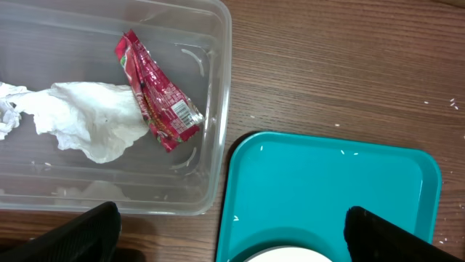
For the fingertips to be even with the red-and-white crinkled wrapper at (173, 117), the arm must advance 187 millimetres.
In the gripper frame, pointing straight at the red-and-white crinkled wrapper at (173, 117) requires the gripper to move down.
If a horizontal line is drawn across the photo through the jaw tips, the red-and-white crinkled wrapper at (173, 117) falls above it.
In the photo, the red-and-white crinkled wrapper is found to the left of the gripper.
